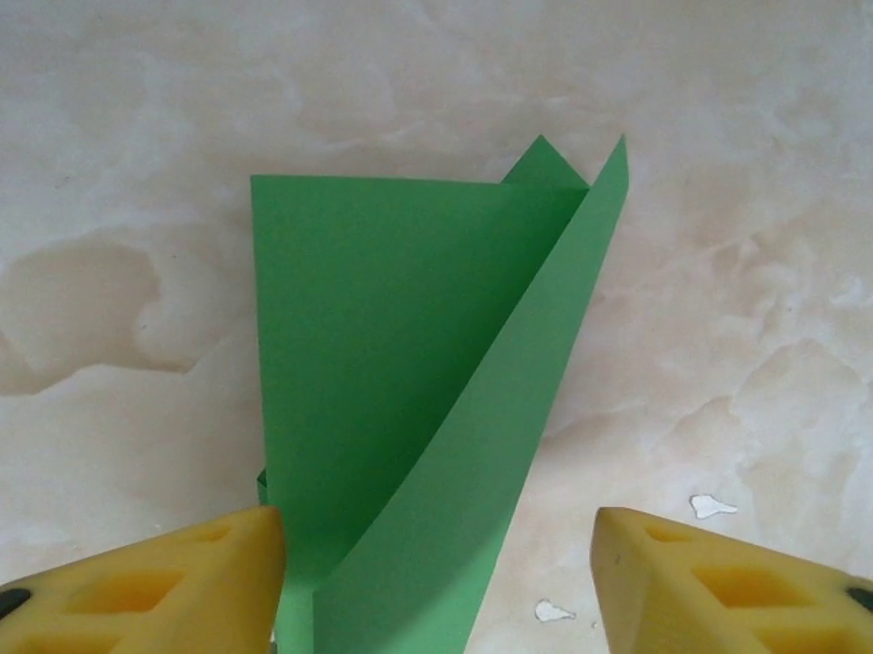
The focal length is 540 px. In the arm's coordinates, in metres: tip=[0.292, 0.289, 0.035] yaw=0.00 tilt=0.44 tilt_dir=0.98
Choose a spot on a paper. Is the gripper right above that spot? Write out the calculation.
Paper: pixel (397, 354)
Where the gripper would land: (437, 529)
Offset right in the picture: about -0.004 m
Offset up in the picture: about 0.029 m
Picture right, in the arm's axes = (cos(yaw), sin(yaw)) = (cos(0.00), sin(0.00)) = (1.000, 0.000)
Picture up, in the arm's axes = (-sin(yaw), cos(yaw)) = (0.000, 1.000)
Move = offset right * picture right + offset up * picture up = -0.004 * (1.000, 0.000) + 0.029 * (0.000, 1.000) = (-0.004, 0.029) m
Goal = tip + move = (0.292, 0.289) + (-0.004, 0.029) = (0.288, 0.318) m
Distance to move = sqrt((-0.004)^2 + 0.029^2) = 0.029 m
Lined up (within 0.02 m)? 0.029 >= 0.02, so no
